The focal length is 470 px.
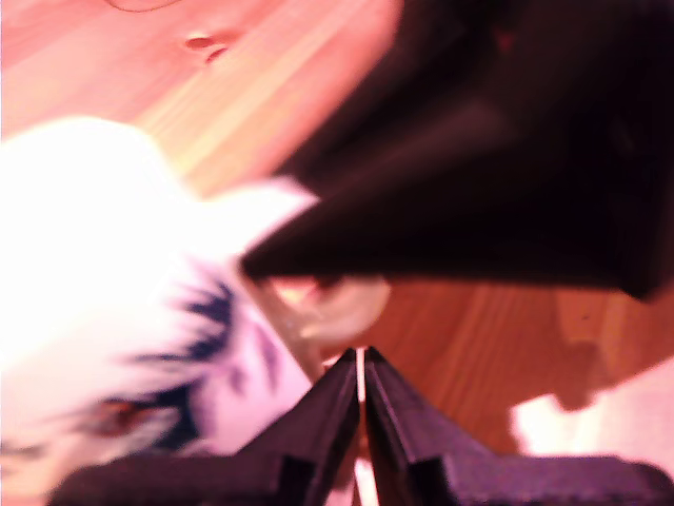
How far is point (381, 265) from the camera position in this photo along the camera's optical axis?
0.102 meters

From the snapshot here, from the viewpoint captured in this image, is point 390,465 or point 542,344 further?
point 542,344

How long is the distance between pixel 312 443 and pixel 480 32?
0.095m

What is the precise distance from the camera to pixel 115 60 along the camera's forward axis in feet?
0.899

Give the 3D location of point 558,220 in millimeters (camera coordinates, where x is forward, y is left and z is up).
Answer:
(100, -44, 9)

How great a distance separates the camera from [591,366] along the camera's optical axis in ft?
0.565

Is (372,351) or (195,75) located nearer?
(372,351)

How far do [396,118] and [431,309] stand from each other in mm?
92

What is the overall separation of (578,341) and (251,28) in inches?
10.02

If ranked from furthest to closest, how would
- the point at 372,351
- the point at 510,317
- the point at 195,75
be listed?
1. the point at 195,75
2. the point at 510,317
3. the point at 372,351

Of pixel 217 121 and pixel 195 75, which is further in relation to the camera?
pixel 195 75

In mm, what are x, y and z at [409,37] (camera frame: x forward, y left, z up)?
(106, -13, 50)

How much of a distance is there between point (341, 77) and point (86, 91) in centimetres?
13.8

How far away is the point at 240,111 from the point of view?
0.823 ft

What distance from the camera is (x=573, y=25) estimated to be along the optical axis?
2.77 inches

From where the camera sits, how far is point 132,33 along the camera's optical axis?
11.42 inches

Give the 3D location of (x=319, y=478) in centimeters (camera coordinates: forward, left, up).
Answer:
(7.6, 0.5, -3.4)

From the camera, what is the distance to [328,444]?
83 millimetres

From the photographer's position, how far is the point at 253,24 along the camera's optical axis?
0.298 meters

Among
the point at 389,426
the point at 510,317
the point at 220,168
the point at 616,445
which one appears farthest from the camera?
the point at 220,168

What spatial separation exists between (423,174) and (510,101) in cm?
1.8

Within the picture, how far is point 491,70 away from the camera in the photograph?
0.082 metres
